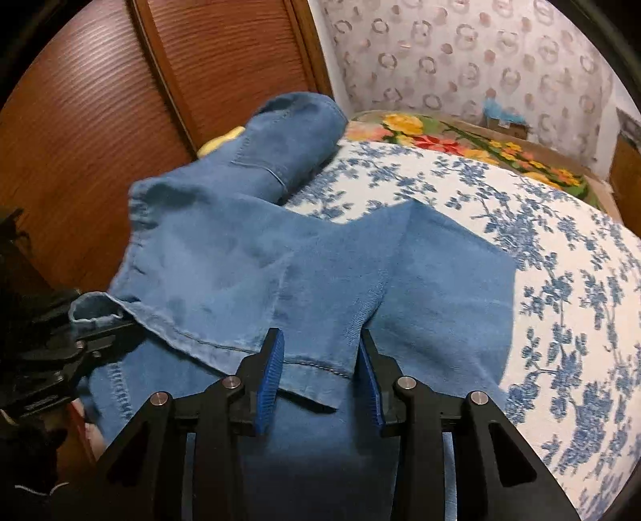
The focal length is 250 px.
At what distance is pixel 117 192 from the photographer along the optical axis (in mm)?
550

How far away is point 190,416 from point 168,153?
2.858ft

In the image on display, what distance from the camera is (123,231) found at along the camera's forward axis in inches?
24.01

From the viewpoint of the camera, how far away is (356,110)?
1.836m

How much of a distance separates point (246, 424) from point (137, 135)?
2.827 ft

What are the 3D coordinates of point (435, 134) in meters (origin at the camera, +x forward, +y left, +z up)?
(0.948, -0.532, 0.651)

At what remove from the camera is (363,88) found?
5.337ft

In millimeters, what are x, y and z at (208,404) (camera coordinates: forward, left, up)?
(64, 35, -40)

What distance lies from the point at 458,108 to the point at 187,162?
178.2 centimetres

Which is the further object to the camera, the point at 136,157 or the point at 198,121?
the point at 198,121

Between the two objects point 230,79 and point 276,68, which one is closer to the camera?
point 230,79

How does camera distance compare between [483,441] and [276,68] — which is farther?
[276,68]

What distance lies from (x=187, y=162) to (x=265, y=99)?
412 millimetres

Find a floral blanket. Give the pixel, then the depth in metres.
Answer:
(461,140), 0.884 metres

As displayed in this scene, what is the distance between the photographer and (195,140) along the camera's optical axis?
67.4 centimetres

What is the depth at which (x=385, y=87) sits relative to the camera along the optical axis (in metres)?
1.525

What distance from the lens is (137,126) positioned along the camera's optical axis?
1.684 ft

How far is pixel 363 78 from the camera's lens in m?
1.547

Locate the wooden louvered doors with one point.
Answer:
[100,100]
